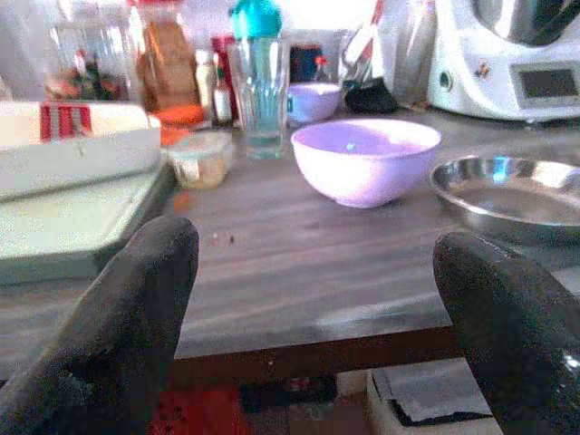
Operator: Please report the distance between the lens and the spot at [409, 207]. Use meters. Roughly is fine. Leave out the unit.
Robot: 0.38
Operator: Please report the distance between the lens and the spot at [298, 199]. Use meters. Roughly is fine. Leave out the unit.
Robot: 0.41
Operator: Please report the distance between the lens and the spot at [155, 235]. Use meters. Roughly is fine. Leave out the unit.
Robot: 0.08
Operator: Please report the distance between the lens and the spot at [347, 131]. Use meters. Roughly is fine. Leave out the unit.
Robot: 0.41
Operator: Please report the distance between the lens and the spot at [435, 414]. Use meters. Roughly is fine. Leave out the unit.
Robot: 0.69
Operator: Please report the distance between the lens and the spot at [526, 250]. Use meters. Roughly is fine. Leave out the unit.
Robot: 0.29
